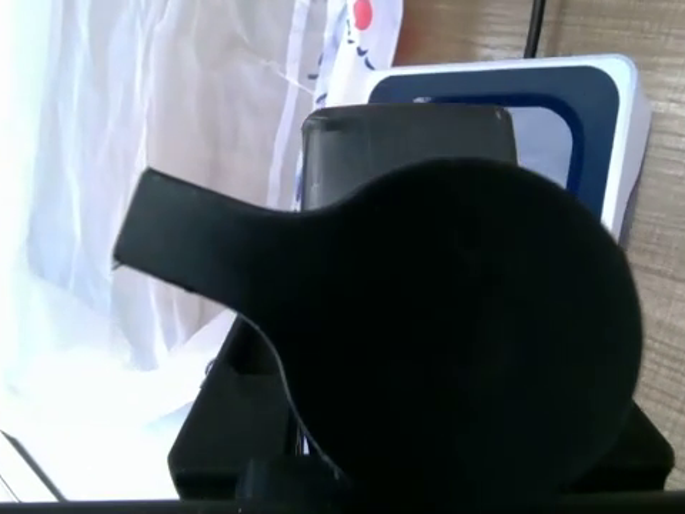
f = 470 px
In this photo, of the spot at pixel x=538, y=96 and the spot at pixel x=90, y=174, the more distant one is the spot at pixel x=90, y=174.
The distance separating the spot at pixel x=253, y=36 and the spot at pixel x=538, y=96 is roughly 208 mm.
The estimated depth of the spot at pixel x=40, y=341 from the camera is 245 mm.
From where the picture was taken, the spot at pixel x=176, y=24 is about 287 mm away.
